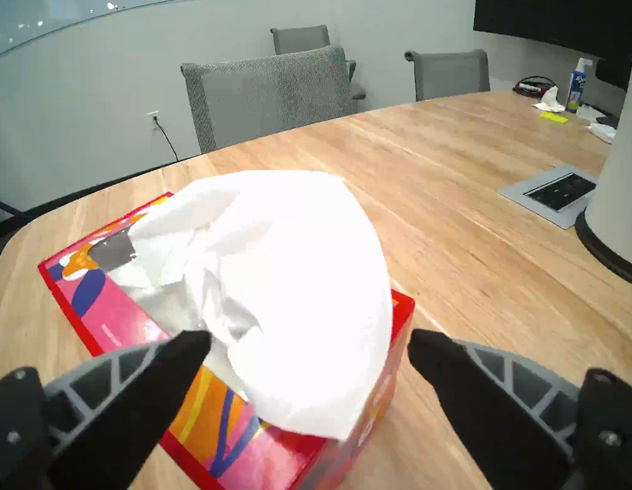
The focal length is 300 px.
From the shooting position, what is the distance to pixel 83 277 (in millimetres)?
172

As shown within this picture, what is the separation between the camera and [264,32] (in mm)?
2080

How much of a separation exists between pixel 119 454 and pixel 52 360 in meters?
0.309

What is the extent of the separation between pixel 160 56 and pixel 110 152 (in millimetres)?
757

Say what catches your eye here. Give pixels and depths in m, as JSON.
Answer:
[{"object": "red floral box", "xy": [219, 422], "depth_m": 0.107}, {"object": "white tissue", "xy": [282, 284], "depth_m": 0.126}, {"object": "grey power panel", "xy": [550, 194], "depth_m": 0.451}]

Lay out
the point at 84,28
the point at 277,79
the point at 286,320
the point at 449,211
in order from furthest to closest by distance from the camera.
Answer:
1. the point at 84,28
2. the point at 277,79
3. the point at 449,211
4. the point at 286,320

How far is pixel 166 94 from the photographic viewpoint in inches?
79.08

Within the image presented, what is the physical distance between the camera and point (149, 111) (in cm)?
201.1

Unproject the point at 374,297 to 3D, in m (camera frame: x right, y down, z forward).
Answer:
(0.022, 0.019, 0.109)

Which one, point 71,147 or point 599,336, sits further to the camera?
point 71,147

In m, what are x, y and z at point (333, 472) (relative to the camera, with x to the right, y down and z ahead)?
(0.009, 0.115, 0.139)

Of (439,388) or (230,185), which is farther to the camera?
(230,185)

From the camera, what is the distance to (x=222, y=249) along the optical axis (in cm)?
14.5

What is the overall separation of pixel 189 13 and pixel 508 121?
6.828ft

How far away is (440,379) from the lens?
0.292 feet

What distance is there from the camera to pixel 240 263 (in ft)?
0.460

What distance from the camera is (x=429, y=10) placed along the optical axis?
1.443 m

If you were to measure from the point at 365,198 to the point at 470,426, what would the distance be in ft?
1.343
